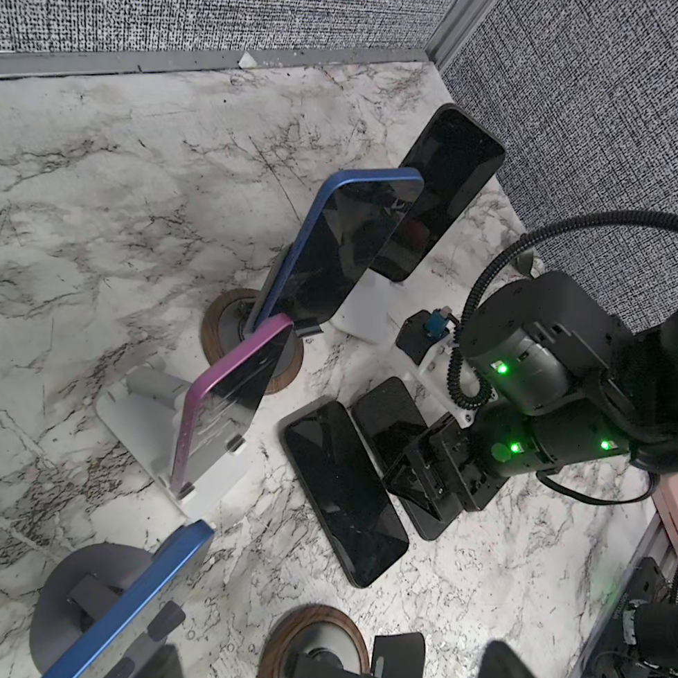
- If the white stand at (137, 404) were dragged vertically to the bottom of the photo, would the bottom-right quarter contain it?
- No.
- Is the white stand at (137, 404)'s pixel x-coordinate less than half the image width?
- Yes.
